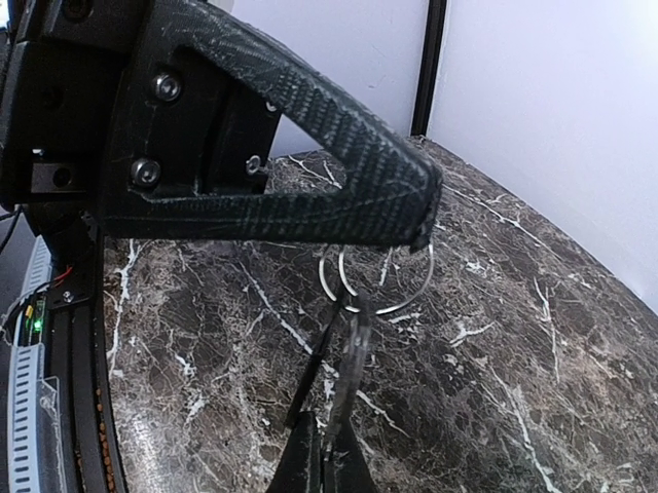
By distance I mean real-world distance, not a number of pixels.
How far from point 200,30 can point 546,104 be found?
667 mm

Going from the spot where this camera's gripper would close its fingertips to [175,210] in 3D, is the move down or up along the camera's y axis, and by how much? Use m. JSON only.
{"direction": "up", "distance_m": 0.060}

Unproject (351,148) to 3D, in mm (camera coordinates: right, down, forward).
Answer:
(6, -18, 61)

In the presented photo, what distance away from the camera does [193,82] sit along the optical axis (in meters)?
0.074

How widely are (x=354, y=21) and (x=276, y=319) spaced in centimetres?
60.2

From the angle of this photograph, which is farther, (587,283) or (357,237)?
(587,283)

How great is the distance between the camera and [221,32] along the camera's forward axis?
6.2 cm

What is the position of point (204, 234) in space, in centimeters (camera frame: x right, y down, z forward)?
(-2.5, -0.3, 7.5)

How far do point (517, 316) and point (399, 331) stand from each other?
0.157 meters

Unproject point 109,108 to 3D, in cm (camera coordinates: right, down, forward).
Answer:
(-5.3, -3.5, 7.4)

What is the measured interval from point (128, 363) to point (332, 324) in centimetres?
21.6

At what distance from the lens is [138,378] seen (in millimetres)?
297

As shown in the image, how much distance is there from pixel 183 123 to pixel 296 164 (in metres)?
0.577

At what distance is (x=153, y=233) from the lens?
7.9cm

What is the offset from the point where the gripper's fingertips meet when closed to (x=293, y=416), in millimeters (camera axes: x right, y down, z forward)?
(-23, 96, 190)

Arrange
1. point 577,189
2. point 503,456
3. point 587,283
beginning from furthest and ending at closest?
point 577,189 → point 587,283 → point 503,456

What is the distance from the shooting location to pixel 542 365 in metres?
0.323

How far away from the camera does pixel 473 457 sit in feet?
0.826

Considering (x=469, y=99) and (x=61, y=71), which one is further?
(x=469, y=99)

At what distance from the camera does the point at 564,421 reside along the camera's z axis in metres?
0.268

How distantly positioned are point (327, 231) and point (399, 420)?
27.7 cm

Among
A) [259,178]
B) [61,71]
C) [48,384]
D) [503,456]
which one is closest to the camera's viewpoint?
[61,71]

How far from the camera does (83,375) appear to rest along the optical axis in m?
0.289

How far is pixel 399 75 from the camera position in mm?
740

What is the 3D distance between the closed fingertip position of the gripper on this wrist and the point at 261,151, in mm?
81

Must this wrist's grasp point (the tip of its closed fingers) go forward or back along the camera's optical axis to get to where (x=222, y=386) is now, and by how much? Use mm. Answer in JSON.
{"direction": "forward", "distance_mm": 209}

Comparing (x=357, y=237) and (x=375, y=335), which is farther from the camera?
(x=375, y=335)
